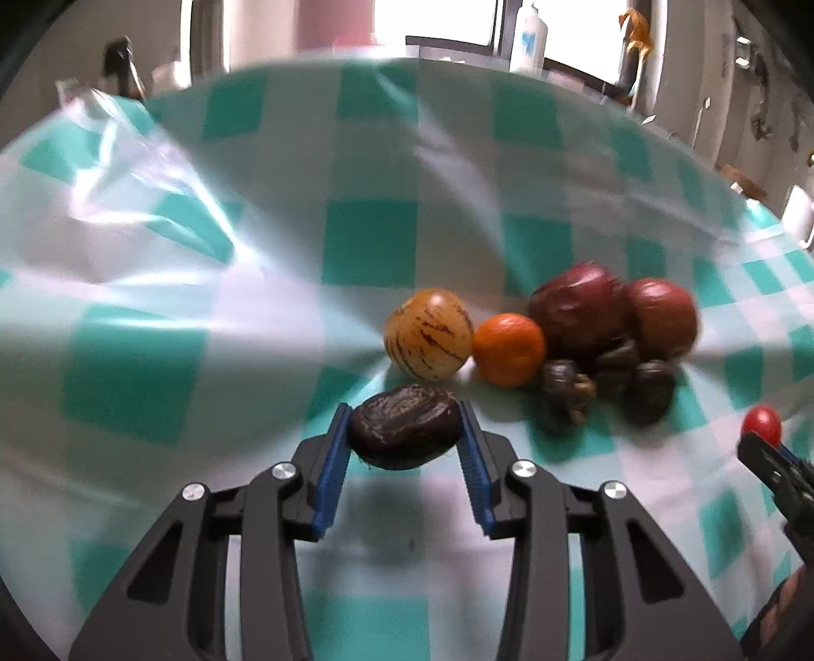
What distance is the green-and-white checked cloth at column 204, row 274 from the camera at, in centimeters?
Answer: 13.3cm
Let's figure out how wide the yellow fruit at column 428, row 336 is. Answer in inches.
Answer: 1.7in
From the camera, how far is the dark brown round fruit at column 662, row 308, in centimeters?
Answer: 14.2cm
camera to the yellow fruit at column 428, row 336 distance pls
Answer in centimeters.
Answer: 14.2cm
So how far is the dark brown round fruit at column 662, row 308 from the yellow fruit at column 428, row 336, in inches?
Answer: 5.7in
